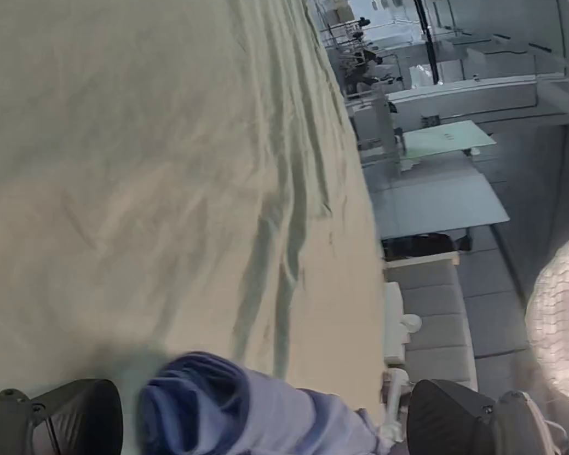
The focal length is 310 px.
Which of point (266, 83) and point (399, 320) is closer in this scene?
point (266, 83)

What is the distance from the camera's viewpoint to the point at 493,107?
17.018 feet

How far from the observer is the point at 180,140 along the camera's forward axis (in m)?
0.14

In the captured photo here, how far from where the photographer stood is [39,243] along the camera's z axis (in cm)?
7.2

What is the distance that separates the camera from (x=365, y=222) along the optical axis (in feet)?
3.02

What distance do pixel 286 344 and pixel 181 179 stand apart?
147 mm

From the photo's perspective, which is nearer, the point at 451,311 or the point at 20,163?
the point at 20,163

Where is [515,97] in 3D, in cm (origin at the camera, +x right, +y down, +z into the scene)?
(473.2, -270.3, 491.3)

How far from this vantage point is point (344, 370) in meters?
0.41

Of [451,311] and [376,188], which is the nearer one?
[451,311]

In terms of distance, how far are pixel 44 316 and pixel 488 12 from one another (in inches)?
340.10

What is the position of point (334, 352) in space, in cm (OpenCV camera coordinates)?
(6.4, 15.5, 36.5)

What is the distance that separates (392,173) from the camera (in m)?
4.25

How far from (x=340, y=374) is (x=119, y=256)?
0.36 metres

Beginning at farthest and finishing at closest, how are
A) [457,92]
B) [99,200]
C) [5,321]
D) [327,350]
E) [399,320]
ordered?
1. [457,92]
2. [399,320]
3. [327,350]
4. [99,200]
5. [5,321]

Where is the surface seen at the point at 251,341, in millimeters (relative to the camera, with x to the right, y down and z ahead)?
(-19, 68, 177)

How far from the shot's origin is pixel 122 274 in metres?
0.10

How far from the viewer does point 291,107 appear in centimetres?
33.8

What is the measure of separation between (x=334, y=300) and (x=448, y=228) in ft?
9.89

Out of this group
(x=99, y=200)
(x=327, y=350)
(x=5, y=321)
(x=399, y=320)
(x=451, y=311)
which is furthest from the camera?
(x=451, y=311)

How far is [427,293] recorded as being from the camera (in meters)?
1.33

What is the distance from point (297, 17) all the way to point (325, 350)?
57.7cm

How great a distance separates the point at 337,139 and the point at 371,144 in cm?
448.4
